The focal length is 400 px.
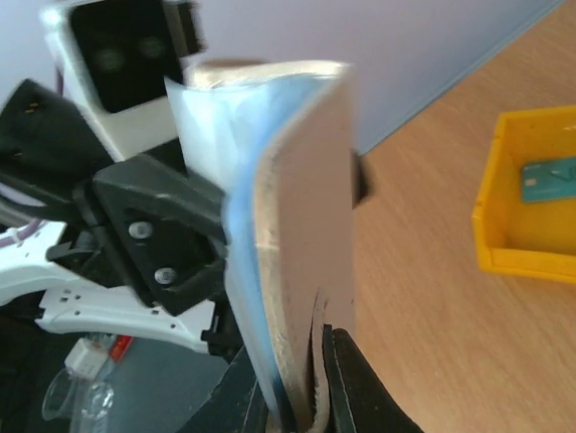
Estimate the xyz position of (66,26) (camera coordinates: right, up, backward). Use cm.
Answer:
(-8.0, 6.8, -14.1)

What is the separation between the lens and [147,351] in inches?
30.77

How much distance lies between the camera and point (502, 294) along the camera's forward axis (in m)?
0.430

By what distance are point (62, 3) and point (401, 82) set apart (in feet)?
2.043

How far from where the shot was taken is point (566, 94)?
0.496 m

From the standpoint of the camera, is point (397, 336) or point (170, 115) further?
point (397, 336)

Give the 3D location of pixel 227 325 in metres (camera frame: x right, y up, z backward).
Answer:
(-0.070, -0.126, -0.462)

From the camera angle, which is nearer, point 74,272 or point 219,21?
point 74,272

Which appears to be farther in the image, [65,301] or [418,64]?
[418,64]

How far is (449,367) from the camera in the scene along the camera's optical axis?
1.406ft

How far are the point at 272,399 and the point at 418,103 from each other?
0.716 m

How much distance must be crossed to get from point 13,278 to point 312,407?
37.5cm

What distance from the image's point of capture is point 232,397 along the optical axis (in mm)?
62

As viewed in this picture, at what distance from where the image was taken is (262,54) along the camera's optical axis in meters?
0.593

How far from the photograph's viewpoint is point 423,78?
681 millimetres

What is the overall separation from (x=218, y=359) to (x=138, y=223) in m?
0.549

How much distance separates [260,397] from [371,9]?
636 mm

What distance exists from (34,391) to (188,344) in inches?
122.35

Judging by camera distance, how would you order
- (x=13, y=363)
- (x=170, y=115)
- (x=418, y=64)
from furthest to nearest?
1. (x=13, y=363)
2. (x=418, y=64)
3. (x=170, y=115)

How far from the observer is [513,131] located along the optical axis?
1.469ft

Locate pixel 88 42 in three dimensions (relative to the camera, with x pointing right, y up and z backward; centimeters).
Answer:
(-7.4, 6.5, -14.7)

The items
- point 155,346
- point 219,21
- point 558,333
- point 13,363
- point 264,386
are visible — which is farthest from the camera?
point 13,363

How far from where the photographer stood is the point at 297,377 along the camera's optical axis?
0.239 ft
